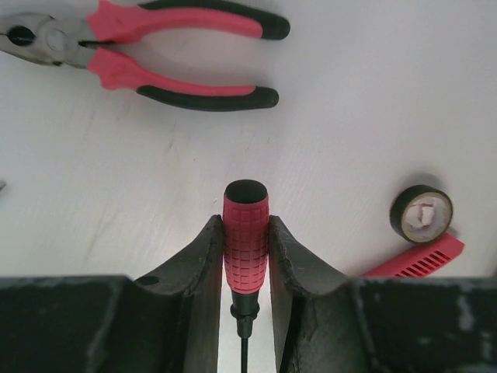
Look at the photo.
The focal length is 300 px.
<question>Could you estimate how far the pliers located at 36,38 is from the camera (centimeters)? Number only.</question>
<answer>15.3</answer>
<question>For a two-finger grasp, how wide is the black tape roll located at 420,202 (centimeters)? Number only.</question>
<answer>4.4</answer>
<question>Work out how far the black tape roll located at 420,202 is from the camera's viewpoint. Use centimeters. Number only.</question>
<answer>21.8</answer>
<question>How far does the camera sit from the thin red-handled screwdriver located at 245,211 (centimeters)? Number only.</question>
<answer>12.5</answer>
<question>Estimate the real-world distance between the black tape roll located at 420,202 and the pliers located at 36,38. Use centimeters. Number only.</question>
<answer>25.7</answer>
